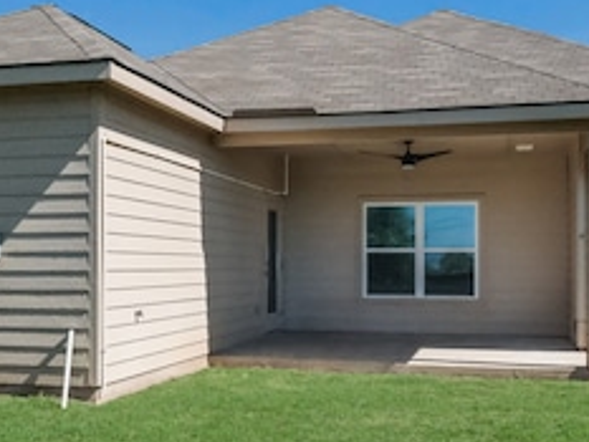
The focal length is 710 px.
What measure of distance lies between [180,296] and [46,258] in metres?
1.80

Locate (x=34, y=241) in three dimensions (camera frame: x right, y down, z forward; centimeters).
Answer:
(-231, 20, 661)

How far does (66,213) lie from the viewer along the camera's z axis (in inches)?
257

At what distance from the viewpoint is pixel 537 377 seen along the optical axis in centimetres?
727

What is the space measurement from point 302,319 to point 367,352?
2413 mm

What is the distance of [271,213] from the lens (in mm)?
10776

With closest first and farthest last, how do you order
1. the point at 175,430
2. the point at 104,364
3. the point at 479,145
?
the point at 175,430, the point at 104,364, the point at 479,145

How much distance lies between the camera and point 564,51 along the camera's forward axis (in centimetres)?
1160

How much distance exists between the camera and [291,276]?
36.3 feet

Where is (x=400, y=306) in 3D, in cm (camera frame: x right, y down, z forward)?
(163, 131, 1051)

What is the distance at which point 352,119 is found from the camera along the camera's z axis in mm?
7819

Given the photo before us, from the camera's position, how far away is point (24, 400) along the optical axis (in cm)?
641

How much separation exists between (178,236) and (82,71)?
225 centimetres

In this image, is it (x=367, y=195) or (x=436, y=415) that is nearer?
(x=436, y=415)

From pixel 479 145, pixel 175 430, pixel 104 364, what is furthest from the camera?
pixel 479 145

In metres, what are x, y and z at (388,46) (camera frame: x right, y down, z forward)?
(1.32, -2.36, 9.79)

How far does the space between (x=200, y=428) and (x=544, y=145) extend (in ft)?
21.4

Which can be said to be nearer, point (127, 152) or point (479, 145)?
point (127, 152)

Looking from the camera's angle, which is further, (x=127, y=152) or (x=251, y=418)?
(x=127, y=152)

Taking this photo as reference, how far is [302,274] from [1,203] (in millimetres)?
5220

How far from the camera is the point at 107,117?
6663 millimetres

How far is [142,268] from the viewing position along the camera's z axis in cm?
719

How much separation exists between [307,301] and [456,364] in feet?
11.9
